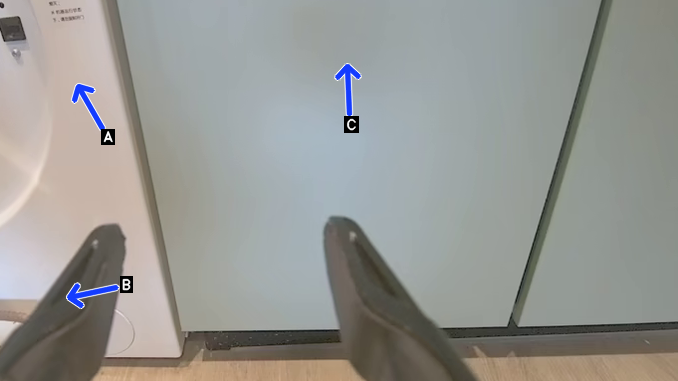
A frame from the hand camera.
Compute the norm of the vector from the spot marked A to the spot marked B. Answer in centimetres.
41.5
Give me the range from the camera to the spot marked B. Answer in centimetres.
7.7
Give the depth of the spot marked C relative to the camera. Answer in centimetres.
45.8
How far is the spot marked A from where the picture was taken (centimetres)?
42.2
